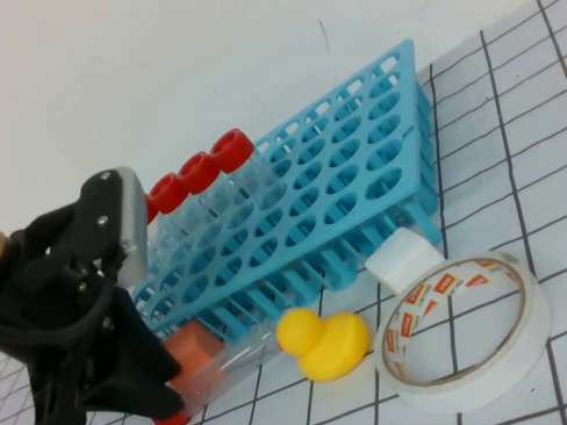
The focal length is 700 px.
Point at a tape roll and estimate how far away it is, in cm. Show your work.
Location: (465, 391)
Edges: (390, 384), (536, 282)
Size in the image = √((536 - 390)² + (384 - 282)²) = 178 px
True size ≈ 8.1 cm
Distance = focal length × true size / size in the image = 700 × 8.1 / 178 = 31.9 cm
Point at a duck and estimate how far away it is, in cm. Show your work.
Location: (328, 345)
Edges: (319, 380), (325, 318)
Size in the image = √((325 - 319)² + (380 - 318)²) = 62 px
True size ≈ 3.3 cm
Distance = focal length × true size / size in the image = 700 × 3.3 / 62 = 37.3 cm
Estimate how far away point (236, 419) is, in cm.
41.6
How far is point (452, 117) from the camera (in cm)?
47.5
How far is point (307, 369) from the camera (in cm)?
37.7
